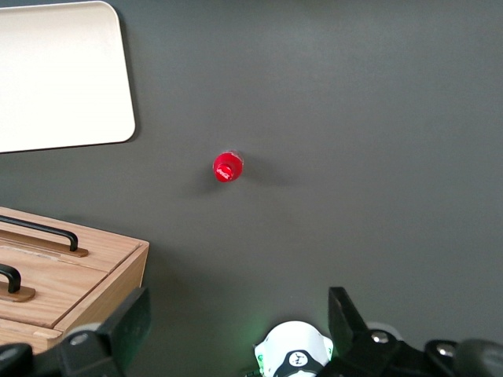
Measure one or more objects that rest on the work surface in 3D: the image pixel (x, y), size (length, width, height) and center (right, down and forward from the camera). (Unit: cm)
1. red bottle: [228, 166], [4.9, 4.0, 16.9], [-4.1, -4.7, 56.1] cm

